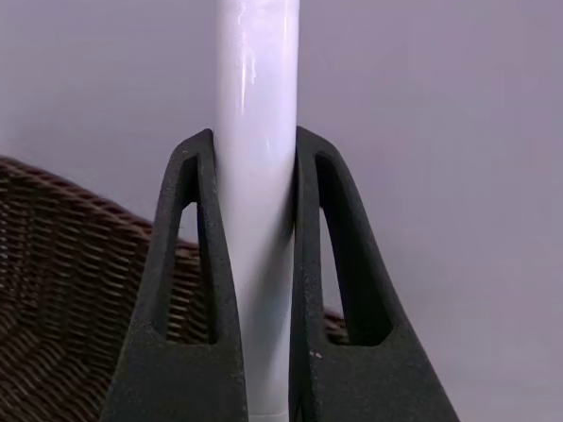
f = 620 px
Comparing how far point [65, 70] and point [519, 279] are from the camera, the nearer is point [519, 279].
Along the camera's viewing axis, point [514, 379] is 12.5 in out.
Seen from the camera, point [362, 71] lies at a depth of 12.1 in.
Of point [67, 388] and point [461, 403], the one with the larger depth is point [67, 388].
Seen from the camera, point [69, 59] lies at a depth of 14.7 in.
